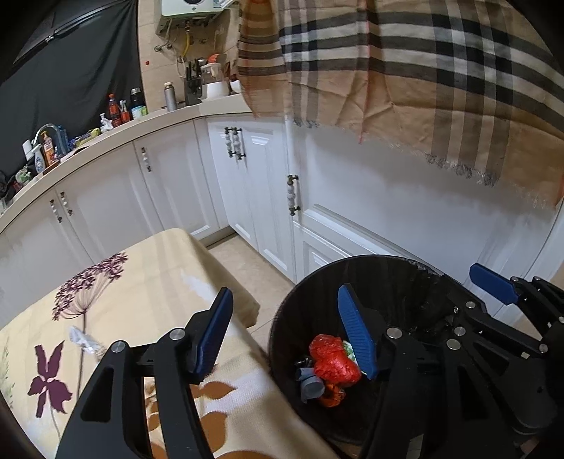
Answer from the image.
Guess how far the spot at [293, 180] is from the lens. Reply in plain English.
About 540 millimetres from the camera.
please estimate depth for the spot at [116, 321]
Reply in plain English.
Around 165 millimetres.
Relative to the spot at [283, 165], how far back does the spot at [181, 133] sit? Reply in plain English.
About 247 millimetres further away.
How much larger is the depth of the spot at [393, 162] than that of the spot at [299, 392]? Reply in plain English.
88 millimetres farther.
